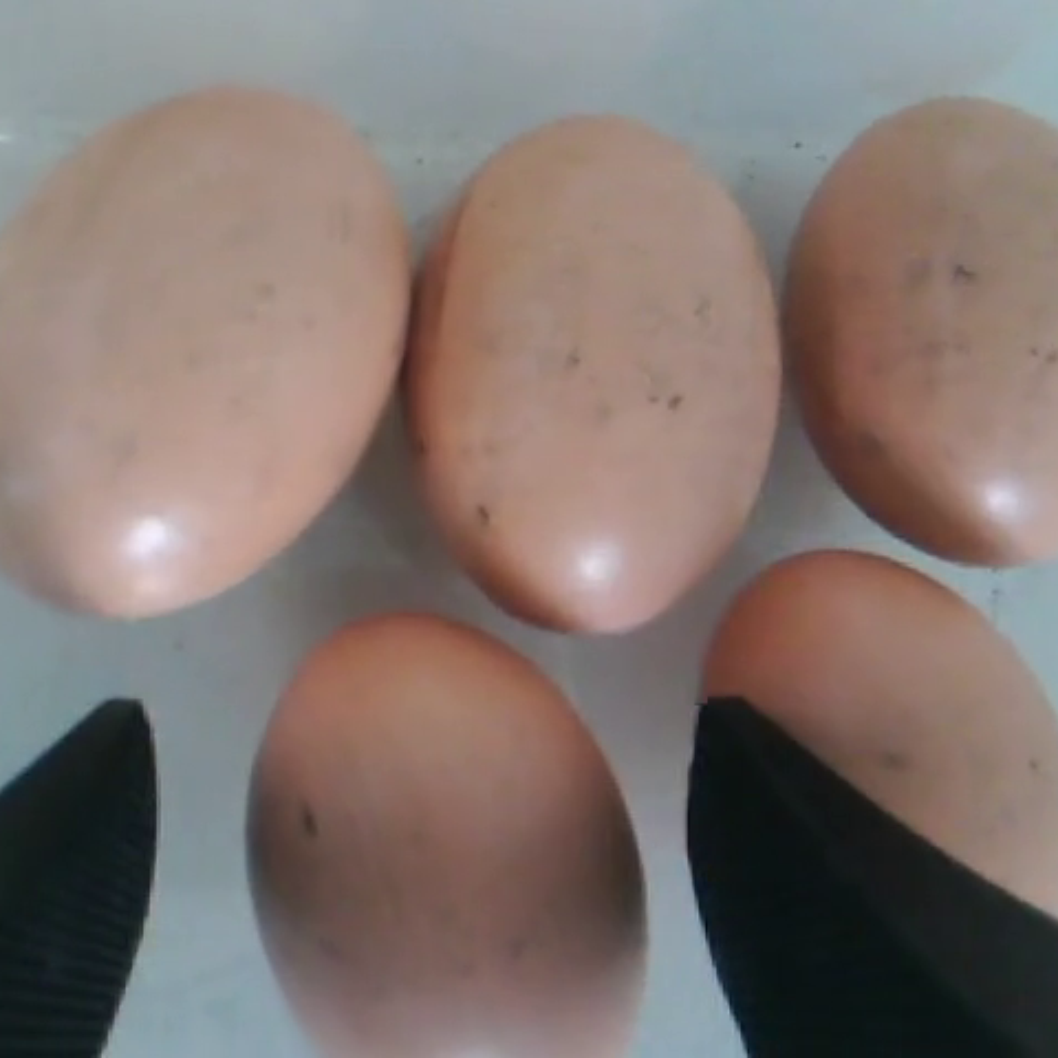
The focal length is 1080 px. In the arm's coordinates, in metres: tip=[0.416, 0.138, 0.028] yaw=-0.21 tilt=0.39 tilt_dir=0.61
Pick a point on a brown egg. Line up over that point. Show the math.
Brown egg: at (446, 858)
Spot straight below the gripper: (434, 770)
Gap right in the image ≈ -0.005 m
Gap up in the image ≈ -0.002 m
Image right, in the arm's axes = (cos(yaw), sin(yaw)) = (cos(-0.21), sin(-0.21)) = (0.978, -0.208)
Image up, in the arm's axes = (-sin(yaw), cos(yaw)) = (0.208, 0.978)
Move = gap right × image right + gap up × image up = -0.005 × (0.978, -0.208) + (-0.002) × (0.208, 0.978) = (-0.005, -0.001) m
Target = tip + move = (0.416, 0.138) + (-0.005, -0.001) = (0.411, 0.137) m
Distance to move = √((-0.005)² + (-0.001)²) = 0.005 m
Lined up already (within 0.02 m)? 0.005 < 0.02, so yes
